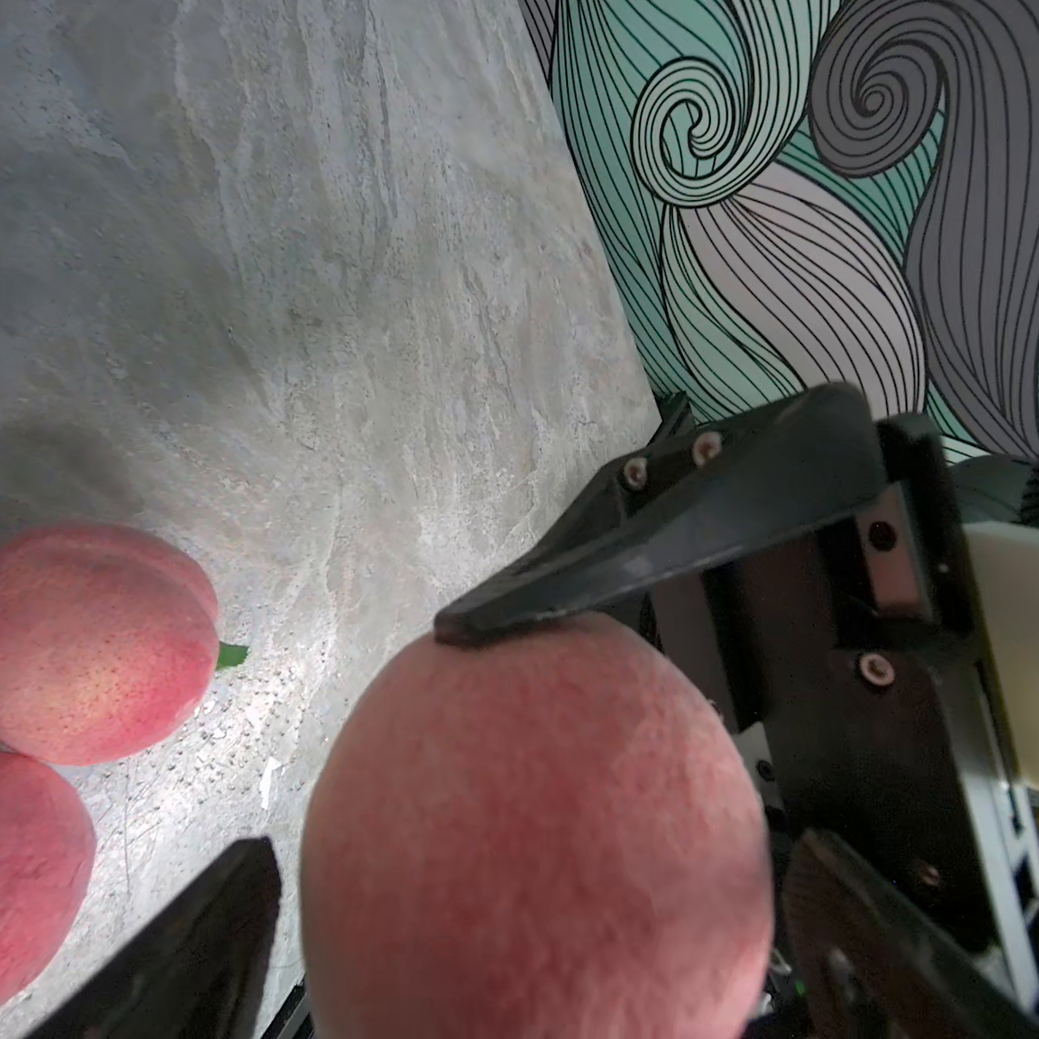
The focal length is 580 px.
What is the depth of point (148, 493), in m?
0.252
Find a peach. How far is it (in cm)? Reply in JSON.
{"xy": [536, 846], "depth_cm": 7.1}
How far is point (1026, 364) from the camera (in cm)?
51.4
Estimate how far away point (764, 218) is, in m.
0.542
